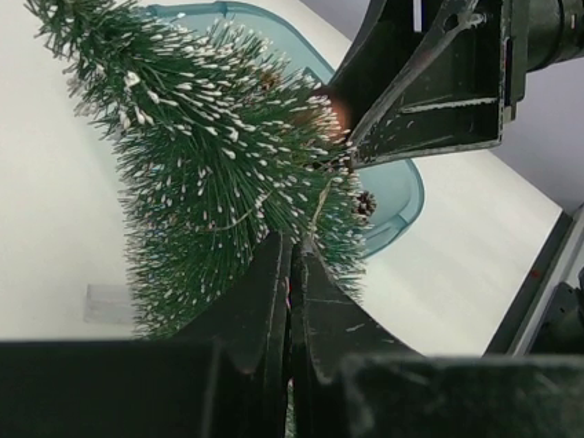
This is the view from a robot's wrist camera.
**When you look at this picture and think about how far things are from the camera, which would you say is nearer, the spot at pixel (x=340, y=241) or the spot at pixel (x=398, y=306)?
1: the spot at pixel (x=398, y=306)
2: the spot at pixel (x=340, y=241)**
2

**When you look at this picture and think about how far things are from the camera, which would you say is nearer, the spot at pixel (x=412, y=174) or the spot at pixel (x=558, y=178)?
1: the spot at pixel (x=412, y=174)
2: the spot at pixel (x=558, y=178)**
1

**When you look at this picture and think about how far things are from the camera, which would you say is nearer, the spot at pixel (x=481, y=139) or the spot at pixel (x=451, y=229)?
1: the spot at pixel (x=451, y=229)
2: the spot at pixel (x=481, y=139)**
2

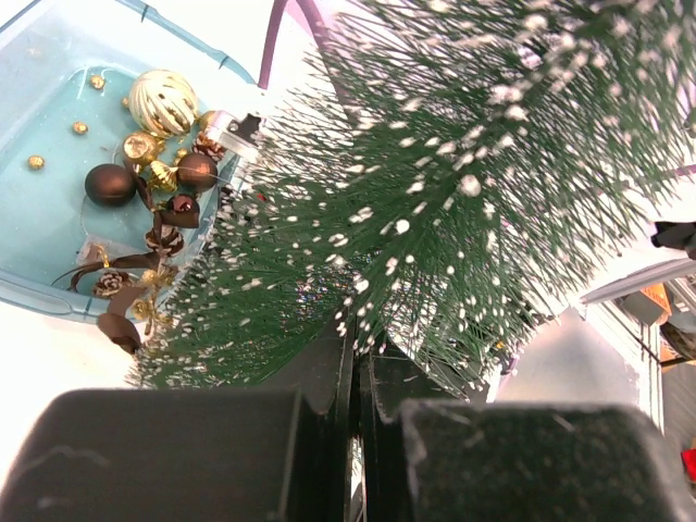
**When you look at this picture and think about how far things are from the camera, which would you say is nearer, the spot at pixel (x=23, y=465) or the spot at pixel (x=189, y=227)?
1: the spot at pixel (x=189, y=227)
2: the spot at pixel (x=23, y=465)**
2

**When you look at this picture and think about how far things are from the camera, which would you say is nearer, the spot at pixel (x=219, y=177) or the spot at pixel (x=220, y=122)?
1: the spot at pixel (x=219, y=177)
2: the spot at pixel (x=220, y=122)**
2

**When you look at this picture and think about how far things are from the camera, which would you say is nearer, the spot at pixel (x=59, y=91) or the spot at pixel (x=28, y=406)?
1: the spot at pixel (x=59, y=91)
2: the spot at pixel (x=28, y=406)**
2

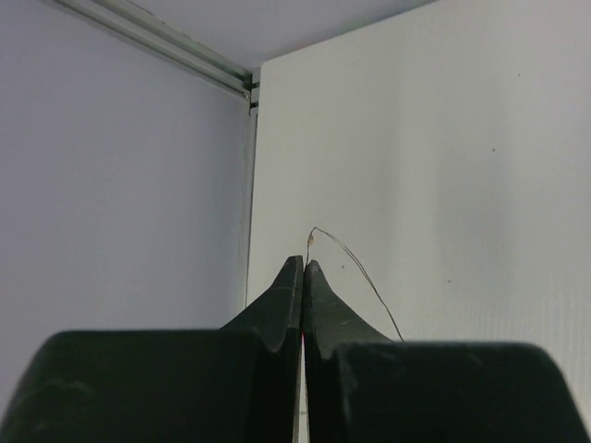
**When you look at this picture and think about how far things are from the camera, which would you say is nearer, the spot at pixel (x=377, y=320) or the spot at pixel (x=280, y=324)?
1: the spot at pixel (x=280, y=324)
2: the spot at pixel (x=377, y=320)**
1

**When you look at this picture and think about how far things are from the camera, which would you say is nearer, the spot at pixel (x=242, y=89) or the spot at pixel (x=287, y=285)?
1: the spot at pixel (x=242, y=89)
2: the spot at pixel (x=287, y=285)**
2

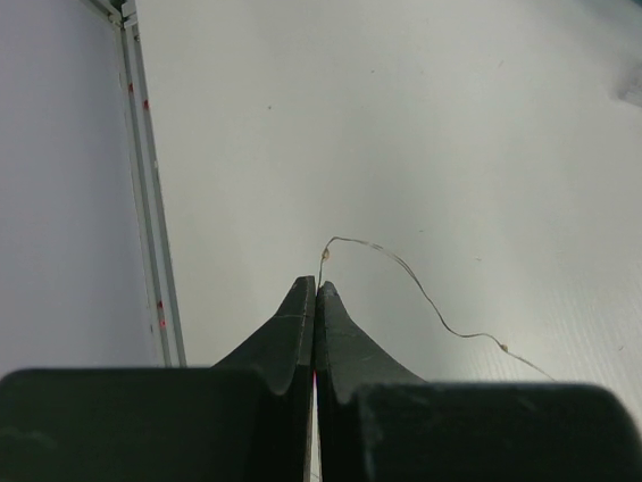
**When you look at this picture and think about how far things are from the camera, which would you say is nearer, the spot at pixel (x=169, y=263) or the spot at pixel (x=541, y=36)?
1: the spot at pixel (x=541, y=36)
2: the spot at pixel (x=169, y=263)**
1

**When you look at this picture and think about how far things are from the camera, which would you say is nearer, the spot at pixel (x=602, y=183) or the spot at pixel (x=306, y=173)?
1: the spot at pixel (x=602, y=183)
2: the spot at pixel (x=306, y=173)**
1

